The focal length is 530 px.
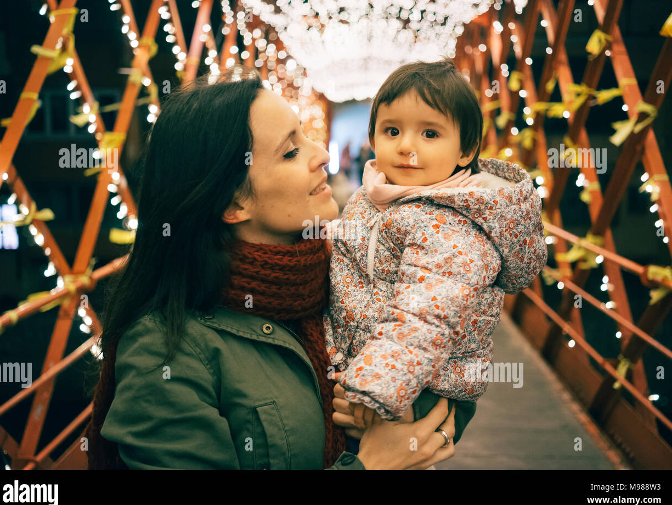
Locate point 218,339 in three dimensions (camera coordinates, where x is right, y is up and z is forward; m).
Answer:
(-0.22, -0.17, 1.01)

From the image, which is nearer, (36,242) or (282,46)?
(36,242)

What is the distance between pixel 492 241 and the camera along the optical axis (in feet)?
3.63

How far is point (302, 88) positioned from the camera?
30.9 ft

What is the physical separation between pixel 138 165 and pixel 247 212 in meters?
0.34

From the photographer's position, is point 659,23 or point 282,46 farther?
point 282,46

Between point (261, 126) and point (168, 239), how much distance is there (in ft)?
0.97

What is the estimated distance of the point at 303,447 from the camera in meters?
1.00

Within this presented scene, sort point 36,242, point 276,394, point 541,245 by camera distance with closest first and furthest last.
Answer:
point 276,394 → point 541,245 → point 36,242

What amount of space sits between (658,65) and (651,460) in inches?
64.7

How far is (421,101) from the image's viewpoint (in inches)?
46.7

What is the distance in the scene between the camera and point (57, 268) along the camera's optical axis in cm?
227

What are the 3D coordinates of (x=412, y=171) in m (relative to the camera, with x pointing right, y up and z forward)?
(0.17, 0.18, 1.19)

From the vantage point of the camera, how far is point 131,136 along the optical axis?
5.57 meters

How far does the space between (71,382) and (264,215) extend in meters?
3.54

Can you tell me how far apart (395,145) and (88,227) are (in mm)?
1809

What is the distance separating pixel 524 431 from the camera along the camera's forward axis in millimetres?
2720

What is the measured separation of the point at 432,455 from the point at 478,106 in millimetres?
772

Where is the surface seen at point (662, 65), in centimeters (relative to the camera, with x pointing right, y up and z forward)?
(131, 75, 215)

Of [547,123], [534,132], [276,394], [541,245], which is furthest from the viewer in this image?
[547,123]

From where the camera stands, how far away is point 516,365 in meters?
3.45

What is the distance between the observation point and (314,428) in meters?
1.03
